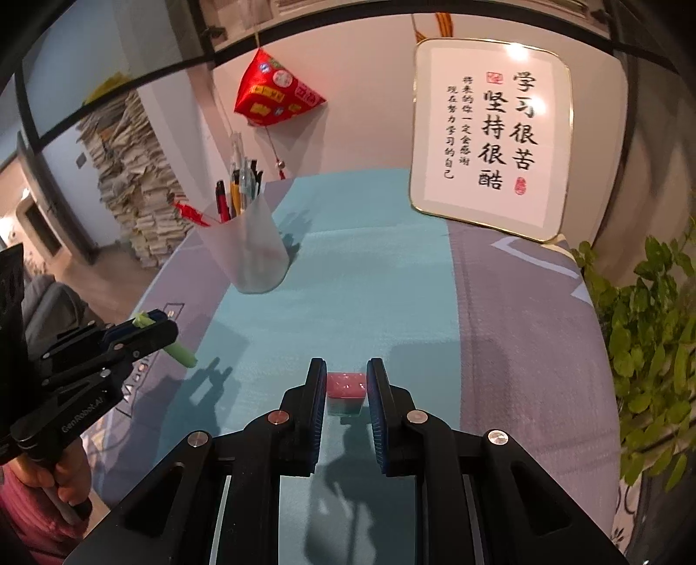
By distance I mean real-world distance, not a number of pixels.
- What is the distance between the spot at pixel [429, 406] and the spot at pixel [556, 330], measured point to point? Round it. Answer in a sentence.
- I'd say 13 cm.
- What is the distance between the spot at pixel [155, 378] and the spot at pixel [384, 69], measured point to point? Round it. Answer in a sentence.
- I'd say 67 cm.
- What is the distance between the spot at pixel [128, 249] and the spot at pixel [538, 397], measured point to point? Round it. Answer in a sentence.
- I'd say 218 cm.
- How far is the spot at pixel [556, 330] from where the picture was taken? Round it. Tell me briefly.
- 18 cm, roughly.
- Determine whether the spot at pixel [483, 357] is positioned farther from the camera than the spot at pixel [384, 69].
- No.
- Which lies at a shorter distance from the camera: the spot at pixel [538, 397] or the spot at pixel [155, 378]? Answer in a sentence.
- The nearer one is the spot at pixel [538, 397].
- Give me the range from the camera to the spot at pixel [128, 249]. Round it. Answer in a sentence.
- Its depth is about 144 cm.
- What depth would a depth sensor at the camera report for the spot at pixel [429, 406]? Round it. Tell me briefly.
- Maybe 17 cm.
